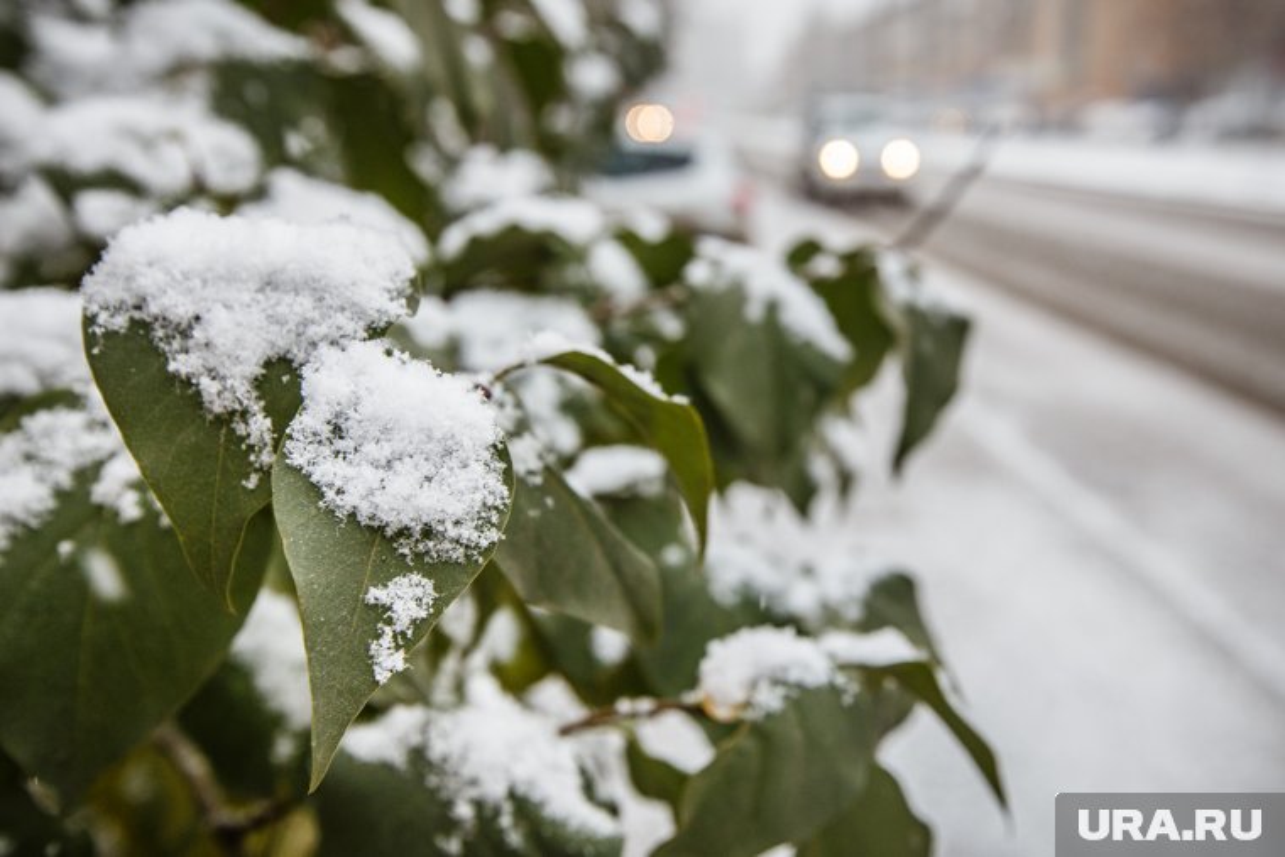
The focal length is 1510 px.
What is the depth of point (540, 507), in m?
0.263
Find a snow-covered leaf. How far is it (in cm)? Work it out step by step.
Location: (381, 518)
Endpoints: (317, 785), (408, 359)
Span in pixels = √((408 - 317)² + (785 - 359)²) = 436 px
True span ≈ 6.1 cm
Depth = focal length × true span / span in pixels = 1510 × 6.1 / 436 = 21.1 cm
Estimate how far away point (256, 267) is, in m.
0.236
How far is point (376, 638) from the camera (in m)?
0.202
